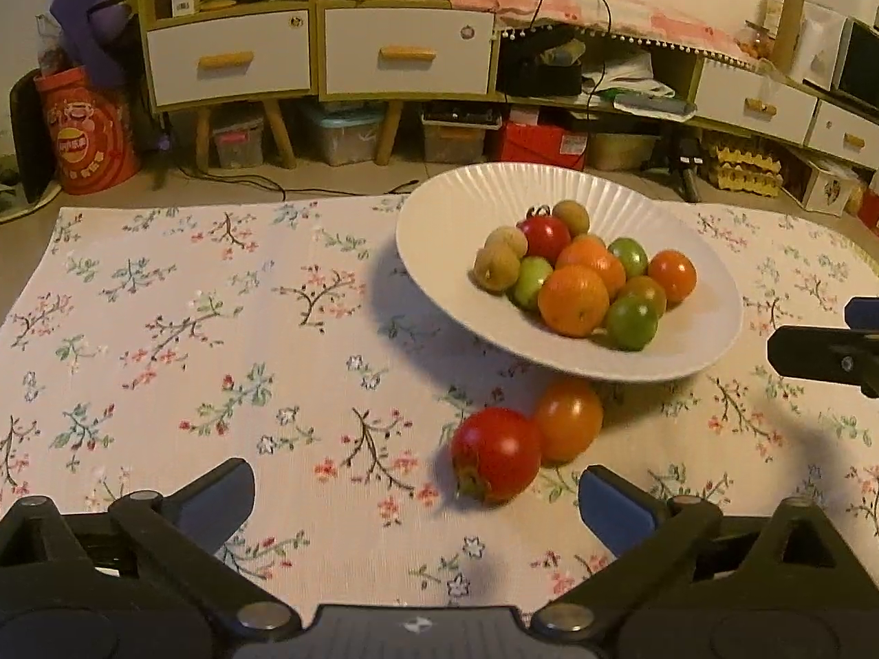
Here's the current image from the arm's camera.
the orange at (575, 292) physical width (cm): 3.5
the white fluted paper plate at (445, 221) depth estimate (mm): 305
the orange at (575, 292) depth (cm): 24.3
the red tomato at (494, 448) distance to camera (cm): 19.5
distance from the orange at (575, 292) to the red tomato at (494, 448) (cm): 9.5
